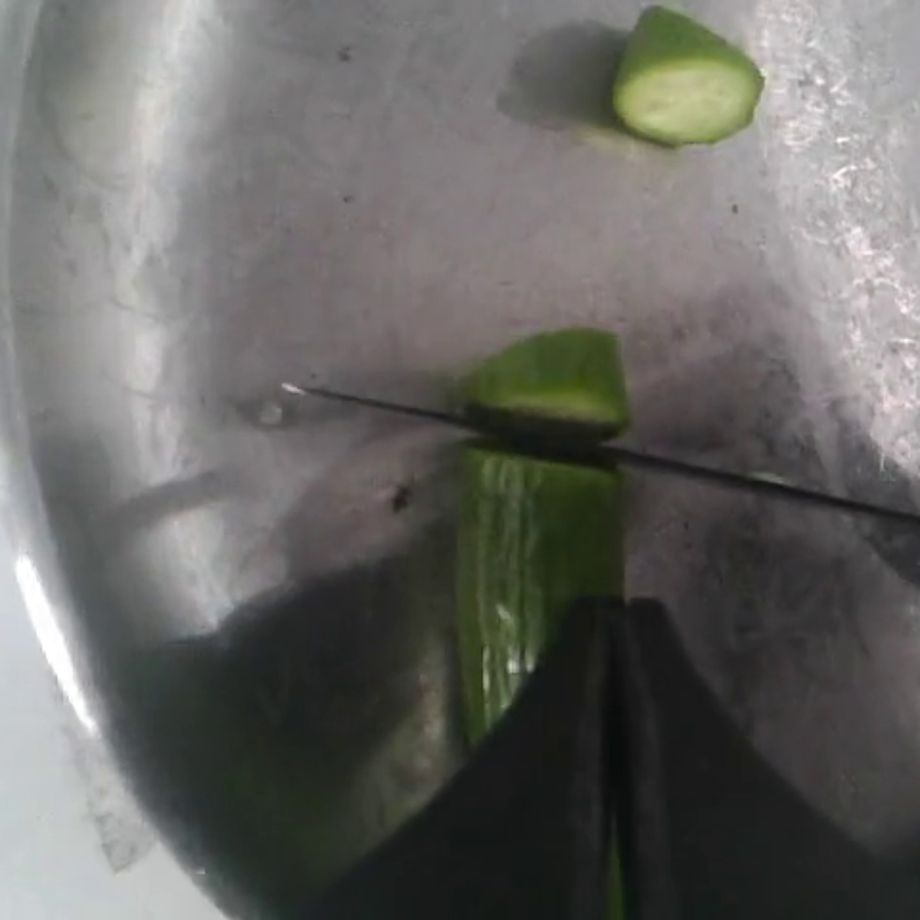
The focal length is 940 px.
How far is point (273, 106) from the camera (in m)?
0.133
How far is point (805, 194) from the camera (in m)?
0.176
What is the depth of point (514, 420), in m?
0.132
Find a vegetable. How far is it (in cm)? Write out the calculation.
Position in the image: (687, 87)
Endpoints: (621, 60), (754, 108)
Span in pixels = sqrt((754 - 621)^2 + (108 - 60)^2) = 141 px
True span ≈ 2.2 cm
Distance from the camera = focal length * true span / span in pixels = 940 * 2.2 / 141 = 14.7 cm
